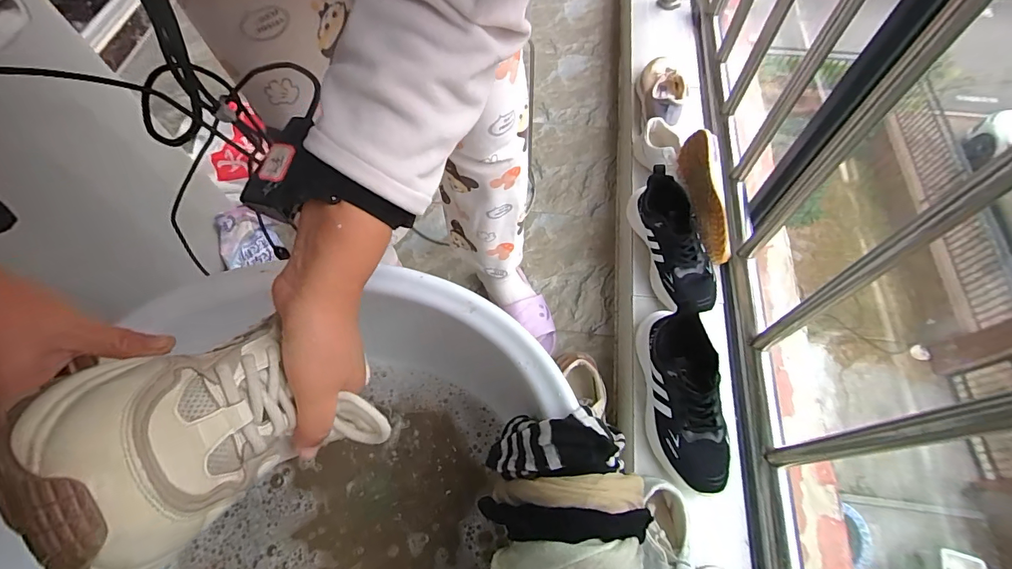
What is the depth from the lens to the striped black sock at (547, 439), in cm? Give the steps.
Edge pixels: (489, 450), (625, 438)
Physical size across the view ≈ 11.4 cm
Apparent size = √((625 − 489)² + (450 − 438)²) = 137 px
Focal length ≈ 440 px
Depth = focal length × physical size / apparent size = 440 × 11.4 / 137 = 36.6 cm
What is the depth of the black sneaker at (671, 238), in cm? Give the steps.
Edge pixels: (654, 165), (705, 311)
Physical size across the view ≈ 28.5 cm
Apparent size = √((705 − 654)² + (311 − 165)²) = 155 px
Depth = focal length × physical size / apparent size = 440 × 28.5 / 155 = 80.9 cm
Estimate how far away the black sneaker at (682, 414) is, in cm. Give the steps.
Edge pixels: (672, 312), (695, 491)
Physical size across the view ≈ 28.3 cm
Apparent size = √((695 − 672)² + (491 − 312)²) = 180 px
Depth = focal length × physical size / apparent size = 440 × 28.3 / 180 = 69.2 cm
